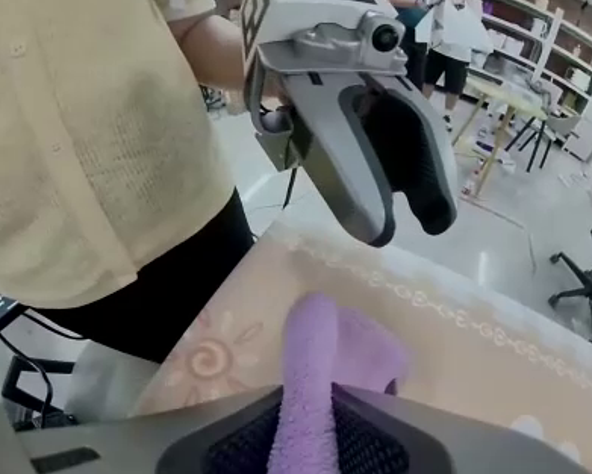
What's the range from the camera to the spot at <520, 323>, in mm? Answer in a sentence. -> Along the camera's viewing axis, the spot at <520, 323> is 183mm out.
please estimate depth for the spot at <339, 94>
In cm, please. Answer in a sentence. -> Relative to the camera, the spot at <339, 94> sits at a depth of 12cm.
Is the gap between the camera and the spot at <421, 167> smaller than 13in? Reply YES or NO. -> YES
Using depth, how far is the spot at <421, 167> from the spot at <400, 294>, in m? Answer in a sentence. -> Going straight from the spot at <421, 167> to the spot at <400, 294> covers 0.14m.
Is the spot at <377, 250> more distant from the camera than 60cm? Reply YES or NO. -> NO
